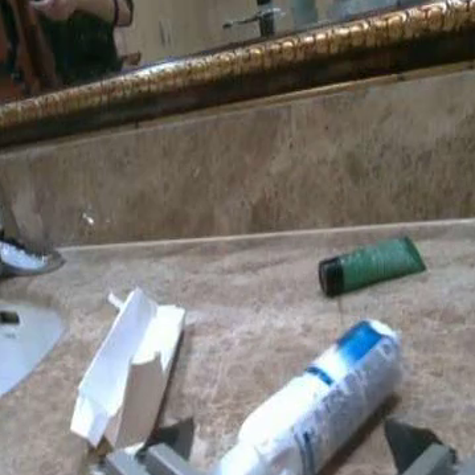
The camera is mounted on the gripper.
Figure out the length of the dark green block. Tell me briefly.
9.9 centimeters or so.

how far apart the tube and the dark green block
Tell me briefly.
Close to 20.0 centimeters.

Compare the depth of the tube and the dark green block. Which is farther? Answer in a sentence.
That's the dark green block.

